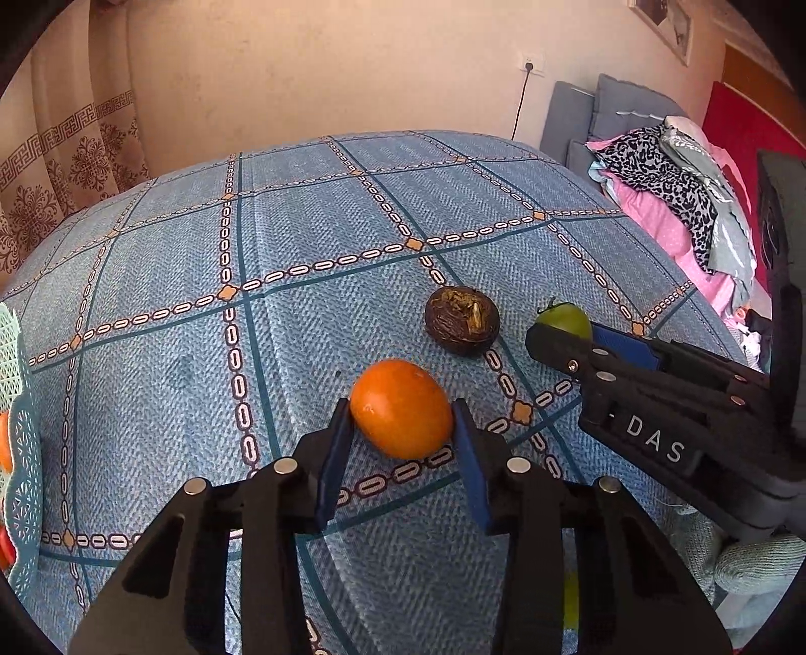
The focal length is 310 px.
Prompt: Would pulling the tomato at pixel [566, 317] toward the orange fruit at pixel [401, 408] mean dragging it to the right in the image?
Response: no

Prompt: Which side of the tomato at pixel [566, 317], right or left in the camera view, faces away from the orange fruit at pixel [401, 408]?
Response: right

